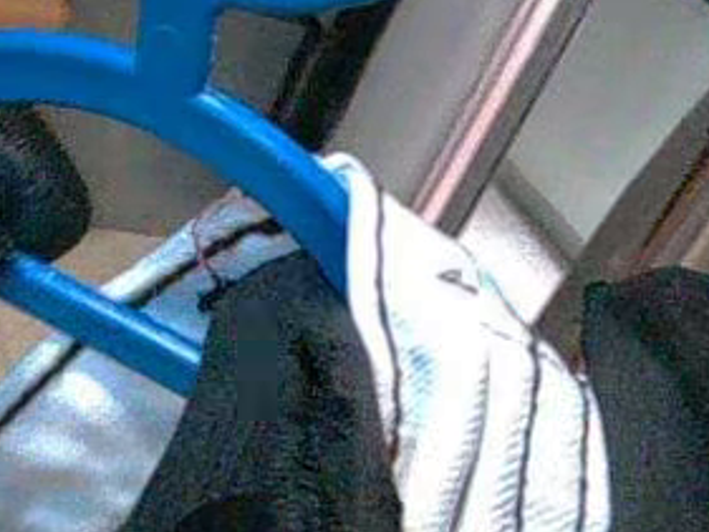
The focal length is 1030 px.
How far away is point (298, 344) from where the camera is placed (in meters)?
0.080

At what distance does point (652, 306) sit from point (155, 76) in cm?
4.9

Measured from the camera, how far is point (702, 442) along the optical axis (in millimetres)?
70

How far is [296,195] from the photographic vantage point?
0.296 ft

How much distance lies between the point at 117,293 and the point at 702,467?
68 millimetres

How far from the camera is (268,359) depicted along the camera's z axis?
0.256 ft

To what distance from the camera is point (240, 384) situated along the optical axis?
0.076m

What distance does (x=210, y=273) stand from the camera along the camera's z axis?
0.360 feet

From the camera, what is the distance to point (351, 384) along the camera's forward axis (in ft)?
0.256

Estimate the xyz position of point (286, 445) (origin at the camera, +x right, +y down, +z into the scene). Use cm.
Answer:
(-0.5, 1.2, 7.0)

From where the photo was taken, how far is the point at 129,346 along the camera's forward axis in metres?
0.109

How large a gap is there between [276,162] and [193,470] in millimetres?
32

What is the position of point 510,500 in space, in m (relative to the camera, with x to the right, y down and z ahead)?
(0.012, 0.018, 0.081)

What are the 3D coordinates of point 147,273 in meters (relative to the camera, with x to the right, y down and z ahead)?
(-0.023, 0.001, 0.113)

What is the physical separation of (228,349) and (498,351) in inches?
0.89

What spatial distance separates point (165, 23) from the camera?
0.290 ft
